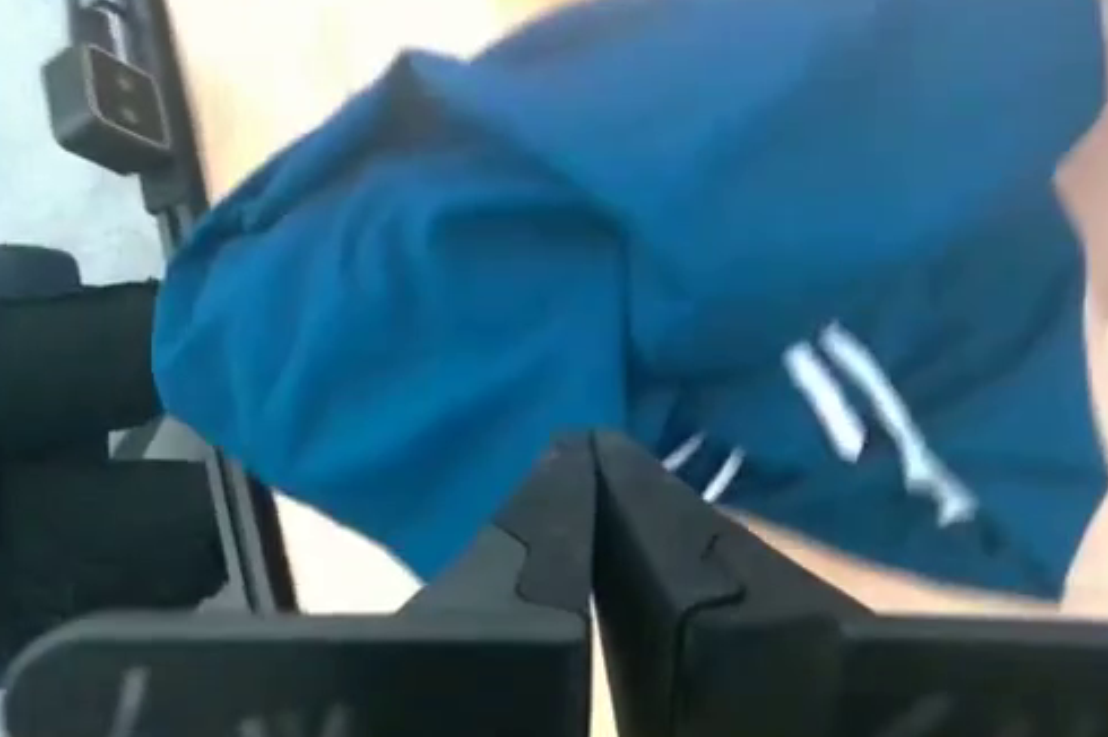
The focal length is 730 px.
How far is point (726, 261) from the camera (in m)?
0.164
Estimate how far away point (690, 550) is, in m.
0.067
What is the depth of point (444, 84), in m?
0.193
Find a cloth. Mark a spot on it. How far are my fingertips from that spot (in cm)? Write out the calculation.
Where the fingertips would meet: at (580, 467), depth ≈ 10.9 cm
Cloth: at (681, 227), depth ≈ 16.4 cm
Ahead = object depth - fingertip depth = 16.4 - 10.9 = 5.5 cm
Right of the fingertips ≈ 2.8 cm
Down from the fingertips ≈ -4.5 cm
Distance = √(ahead² + right² + down²) = √(5.5² + 2.8² + (-4.5)²) = 7.6 cm
